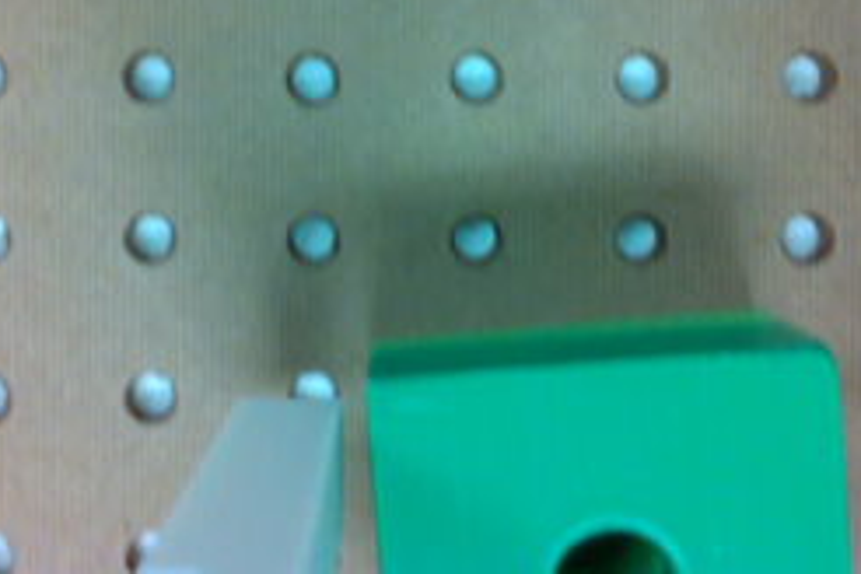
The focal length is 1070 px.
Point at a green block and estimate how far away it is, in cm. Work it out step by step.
Pixel: (663, 446)
Edges: (372, 442), (841, 442)
Apparent size = 841 - 372 = 469 px
Real size ≈ 5.9 cm
Depth = focal length * real size / apparent size = 1070 * 5.9 / 469 = 13.5 cm
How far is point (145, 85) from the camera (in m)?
0.167
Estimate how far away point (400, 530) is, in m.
0.135
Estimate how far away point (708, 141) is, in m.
0.165
